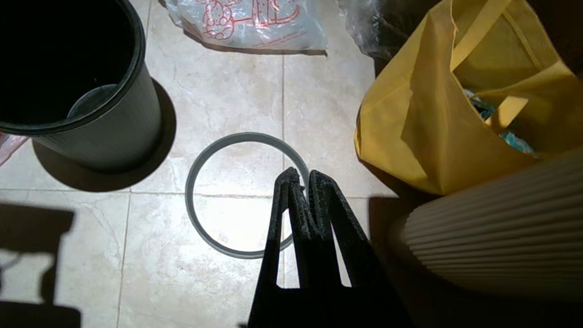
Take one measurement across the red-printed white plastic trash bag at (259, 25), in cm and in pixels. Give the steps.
True size ≈ 31.1 cm
Edge pixels: (177, 25), (320, 25)
Apparent size = 320 - 177 = 143 px
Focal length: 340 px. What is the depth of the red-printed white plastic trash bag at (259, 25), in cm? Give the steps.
Depth = focal length · true size / apparent size = 340 · 31.1 / 143 = 73.9 cm
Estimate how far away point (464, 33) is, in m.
0.483
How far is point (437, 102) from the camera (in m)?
0.516
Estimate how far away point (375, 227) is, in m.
0.712
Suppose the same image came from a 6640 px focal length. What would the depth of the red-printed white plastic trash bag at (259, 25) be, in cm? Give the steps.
Depth = focal length · true size / apparent size = 6640 · 31.1 / 143 = 1444.1 cm
